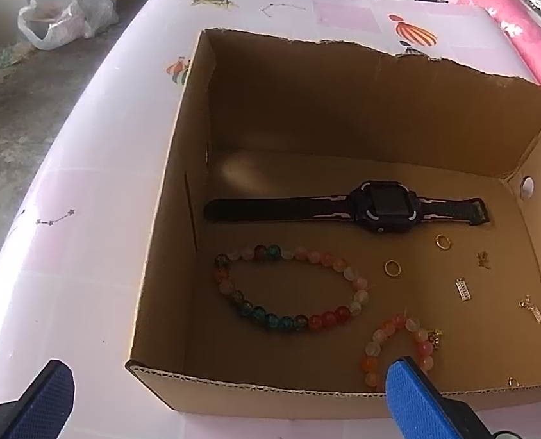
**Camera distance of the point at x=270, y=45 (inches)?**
9.8 in

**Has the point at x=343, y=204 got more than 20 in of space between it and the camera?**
no

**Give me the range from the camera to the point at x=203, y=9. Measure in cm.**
49.2 cm

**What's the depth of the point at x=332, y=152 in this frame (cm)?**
33.1 cm

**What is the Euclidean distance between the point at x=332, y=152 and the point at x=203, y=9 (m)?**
0.321 m

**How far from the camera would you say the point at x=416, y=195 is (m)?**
0.318 m

